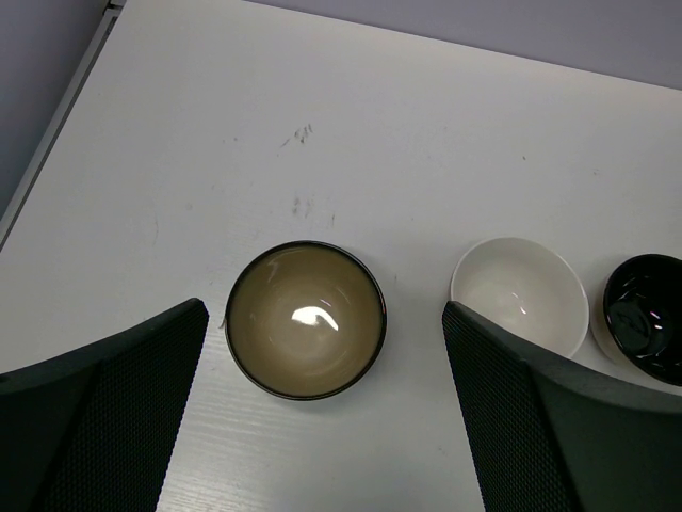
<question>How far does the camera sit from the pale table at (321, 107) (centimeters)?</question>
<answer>46 cm</answer>
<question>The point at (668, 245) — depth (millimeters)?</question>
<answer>435 mm</answer>
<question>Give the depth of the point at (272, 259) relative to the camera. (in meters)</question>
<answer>0.34 m</answer>
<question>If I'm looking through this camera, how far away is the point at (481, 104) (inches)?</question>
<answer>19 in</answer>
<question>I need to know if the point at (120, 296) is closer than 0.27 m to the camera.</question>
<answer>no</answer>
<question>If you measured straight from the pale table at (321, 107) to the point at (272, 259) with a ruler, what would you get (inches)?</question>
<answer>8 in</answer>
